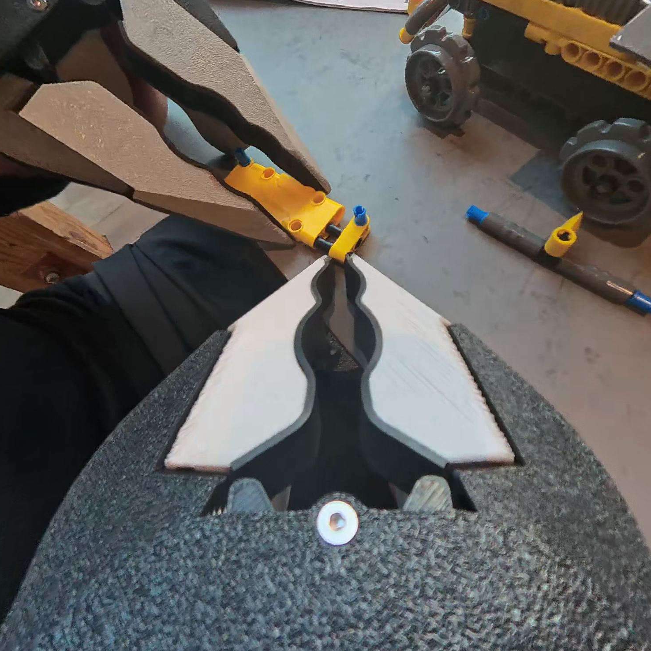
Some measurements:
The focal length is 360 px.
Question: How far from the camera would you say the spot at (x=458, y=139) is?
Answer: 0.156 metres

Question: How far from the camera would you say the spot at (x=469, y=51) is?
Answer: 0.128 metres

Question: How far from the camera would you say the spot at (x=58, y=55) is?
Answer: 0.128 metres

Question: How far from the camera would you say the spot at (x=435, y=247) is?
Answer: 0.145 metres

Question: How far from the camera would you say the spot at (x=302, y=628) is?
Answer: 0.046 metres

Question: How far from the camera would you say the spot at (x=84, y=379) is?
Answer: 0.217 metres

